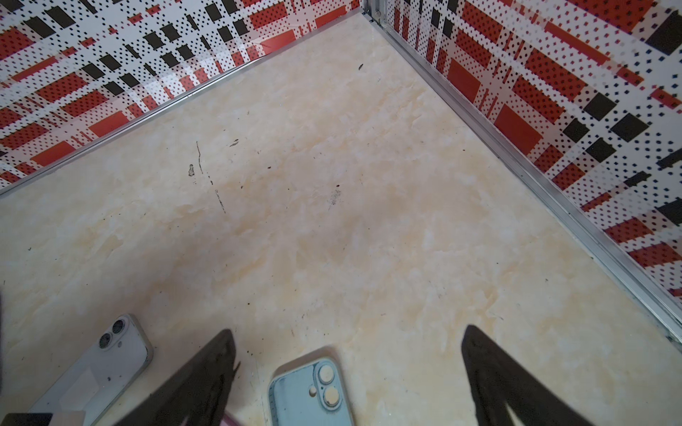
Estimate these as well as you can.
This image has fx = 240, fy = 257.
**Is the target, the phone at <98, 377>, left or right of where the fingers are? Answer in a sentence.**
To grasp the phone at <98, 377>, the jaws have to slide left.

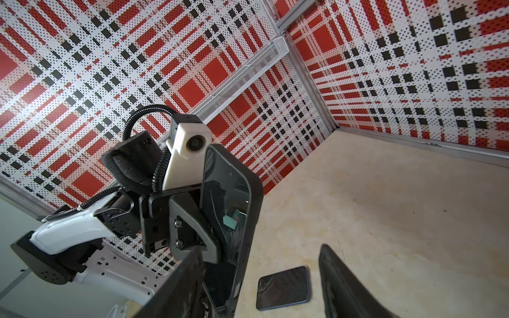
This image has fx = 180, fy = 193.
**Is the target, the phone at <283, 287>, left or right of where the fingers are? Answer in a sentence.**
To grasp the phone at <283, 287>, the jaws have to slide right.

